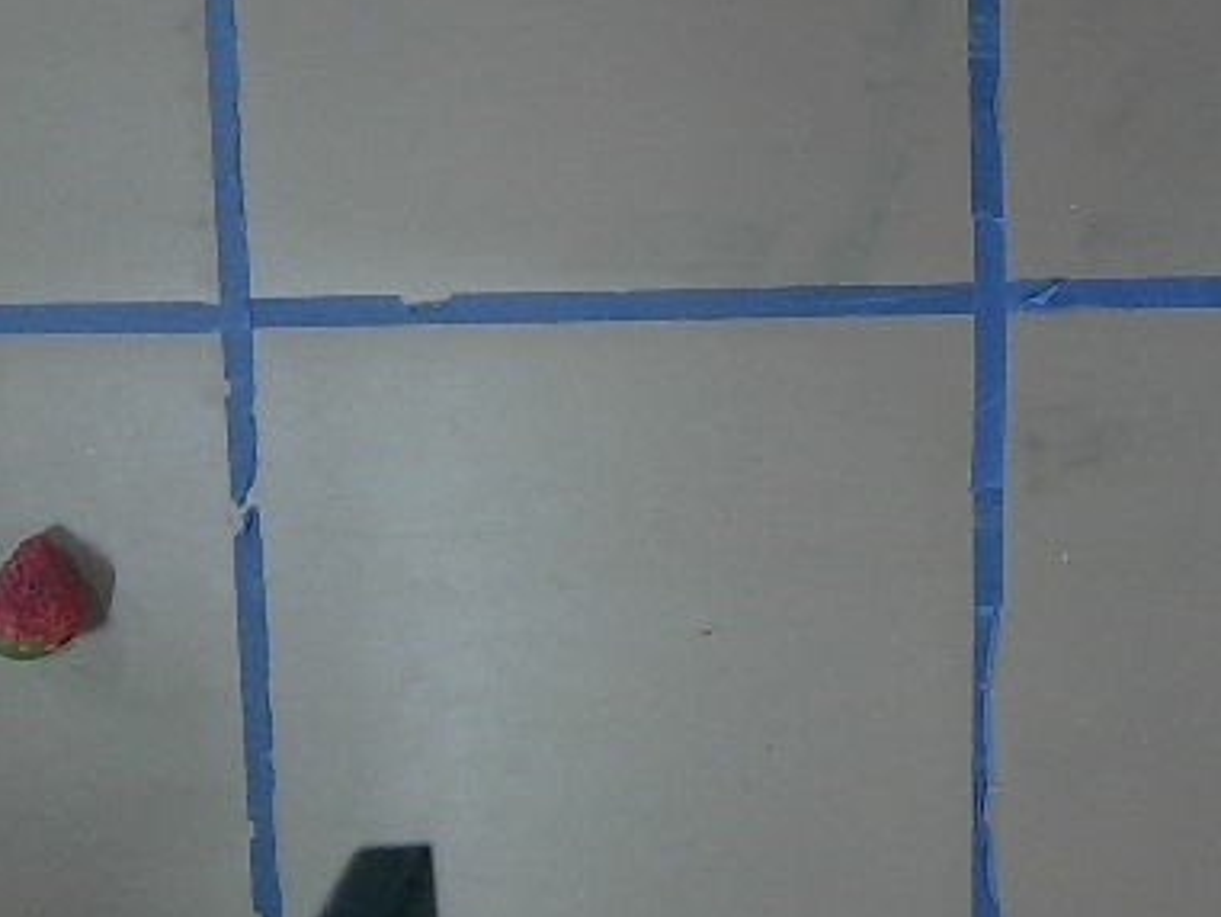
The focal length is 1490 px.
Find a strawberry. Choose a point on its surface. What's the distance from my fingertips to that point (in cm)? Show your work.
Where the fingertips would meet: at (880, 874), depth ~ 16.0 cm
Strawberry: at (33, 604), depth ~ 46.9 cm
Ahead = object depth - fingertip depth = 46.9 - 16.0 = 30.9 cm
Right of the fingertips ~ -24.3 cm
Down from the fingertips ~ 2.6 cm
Total distance = sqrt(ahead**2 + right**2 + down**2) = sqrt(30.9**2 + (-24.3)**2 + 2.6**2) = 39.4 cm
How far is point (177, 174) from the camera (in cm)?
47.9
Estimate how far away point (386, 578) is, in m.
0.489
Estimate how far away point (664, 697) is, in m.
0.490
